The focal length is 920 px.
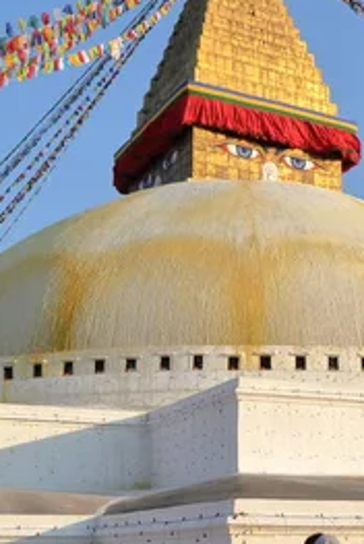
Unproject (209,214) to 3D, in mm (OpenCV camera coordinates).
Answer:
(481, -971, 15723)

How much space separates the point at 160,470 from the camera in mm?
11795

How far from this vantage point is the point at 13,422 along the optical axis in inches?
458

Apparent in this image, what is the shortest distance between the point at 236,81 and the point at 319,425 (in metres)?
13.0

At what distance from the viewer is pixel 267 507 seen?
6.68 m

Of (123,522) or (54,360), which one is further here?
(54,360)

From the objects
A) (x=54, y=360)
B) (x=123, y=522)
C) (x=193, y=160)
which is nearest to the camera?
(x=123, y=522)

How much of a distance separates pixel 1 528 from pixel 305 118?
15.4 m

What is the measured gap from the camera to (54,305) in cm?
1443

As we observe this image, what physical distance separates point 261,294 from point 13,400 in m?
4.00

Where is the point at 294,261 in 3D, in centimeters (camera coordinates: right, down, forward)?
(176, -16, 1433)

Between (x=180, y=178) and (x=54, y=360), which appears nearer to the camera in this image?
(x=54, y=360)

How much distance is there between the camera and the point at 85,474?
1178 cm

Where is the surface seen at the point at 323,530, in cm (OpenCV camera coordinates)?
(106, 194, 674)

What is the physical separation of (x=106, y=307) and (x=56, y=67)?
14.2 feet

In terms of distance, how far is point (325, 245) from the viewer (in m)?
14.8

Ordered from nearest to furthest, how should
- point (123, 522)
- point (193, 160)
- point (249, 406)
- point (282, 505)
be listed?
point (282, 505), point (123, 522), point (249, 406), point (193, 160)

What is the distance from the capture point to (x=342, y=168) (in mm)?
22830

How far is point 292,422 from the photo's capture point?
1085 centimetres

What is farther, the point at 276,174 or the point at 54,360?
the point at 276,174

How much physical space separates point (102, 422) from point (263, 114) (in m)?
11.5

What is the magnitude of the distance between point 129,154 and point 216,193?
23.3 feet

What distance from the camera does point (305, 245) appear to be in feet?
48.4
